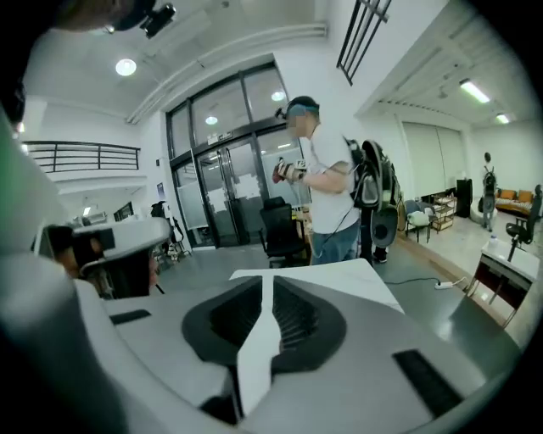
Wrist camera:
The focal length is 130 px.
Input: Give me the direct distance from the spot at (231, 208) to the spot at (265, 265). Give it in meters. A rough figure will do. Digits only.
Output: 1.6
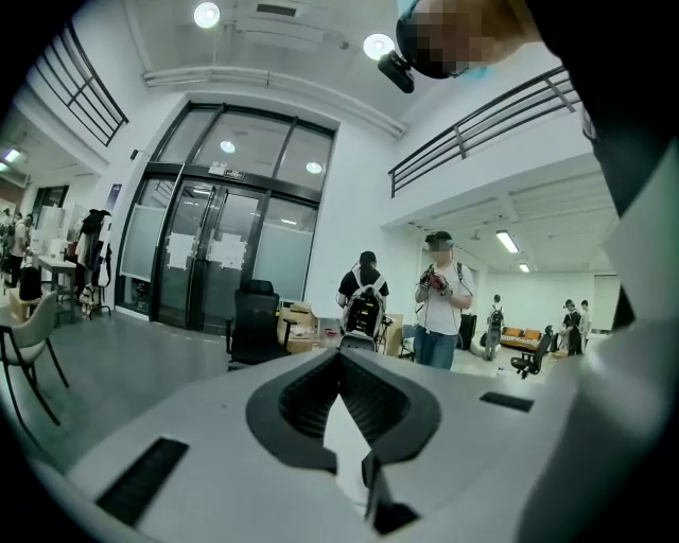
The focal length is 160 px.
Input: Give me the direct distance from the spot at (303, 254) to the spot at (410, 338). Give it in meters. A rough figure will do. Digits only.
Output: 2.6
